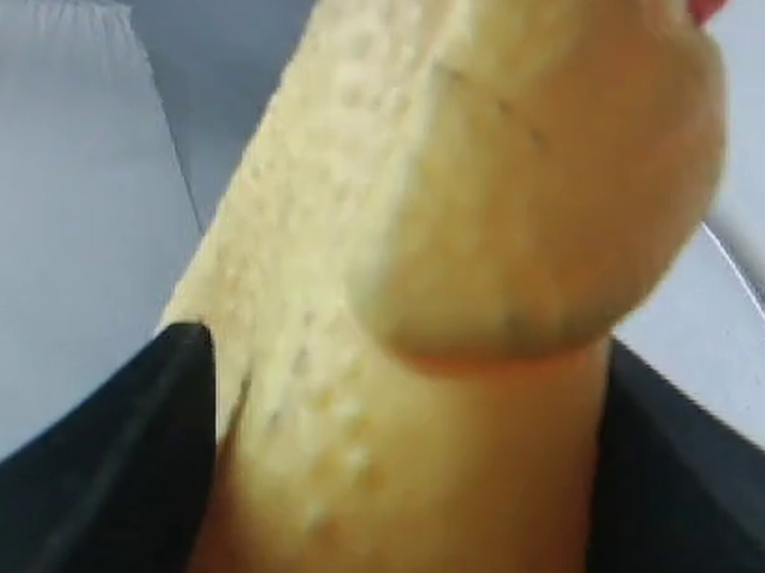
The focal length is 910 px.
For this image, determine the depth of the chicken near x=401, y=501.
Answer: Somewhere near 3.5 inches.
